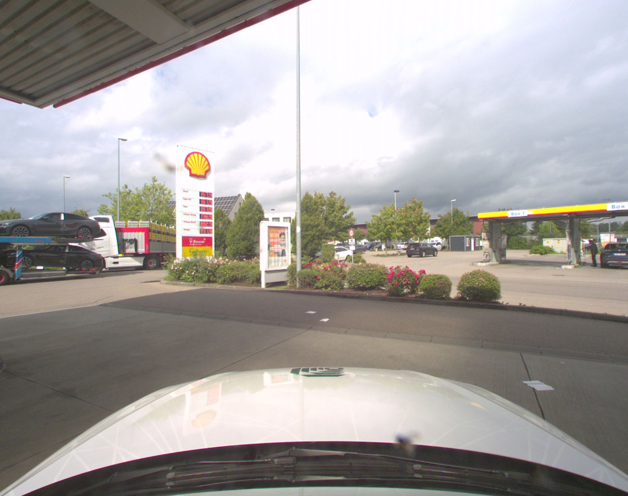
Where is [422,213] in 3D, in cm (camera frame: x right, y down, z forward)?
(1410, -448, 4230)

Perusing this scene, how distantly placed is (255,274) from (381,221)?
2770cm

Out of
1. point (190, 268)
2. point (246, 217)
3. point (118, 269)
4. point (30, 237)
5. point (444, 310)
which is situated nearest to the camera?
point (444, 310)

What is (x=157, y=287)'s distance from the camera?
1401 cm

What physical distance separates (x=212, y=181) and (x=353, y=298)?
12.1 m

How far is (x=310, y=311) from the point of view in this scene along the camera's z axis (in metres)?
7.94

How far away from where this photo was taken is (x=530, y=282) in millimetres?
13943

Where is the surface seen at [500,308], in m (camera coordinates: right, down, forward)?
(4.43, 1.41, 7.74)

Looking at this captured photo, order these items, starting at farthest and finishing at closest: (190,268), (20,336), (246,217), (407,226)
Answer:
(407,226), (246,217), (190,268), (20,336)

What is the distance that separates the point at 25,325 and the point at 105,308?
2.21 meters

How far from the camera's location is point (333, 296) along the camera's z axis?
33.6ft

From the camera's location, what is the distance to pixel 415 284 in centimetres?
959

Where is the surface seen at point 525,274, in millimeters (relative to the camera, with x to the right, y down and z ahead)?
(11359, 1373, 17482)

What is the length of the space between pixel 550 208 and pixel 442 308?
16967 millimetres

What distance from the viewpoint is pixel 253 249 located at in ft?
107

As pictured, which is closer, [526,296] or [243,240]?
[526,296]

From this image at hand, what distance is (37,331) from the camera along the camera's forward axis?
6.40 m

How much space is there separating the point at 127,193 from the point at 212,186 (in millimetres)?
63085

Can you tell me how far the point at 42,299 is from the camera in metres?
10.9

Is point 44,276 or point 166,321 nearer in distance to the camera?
point 166,321

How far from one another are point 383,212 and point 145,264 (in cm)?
2571

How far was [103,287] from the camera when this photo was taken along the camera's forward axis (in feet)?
48.6

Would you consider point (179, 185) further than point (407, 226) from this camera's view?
No
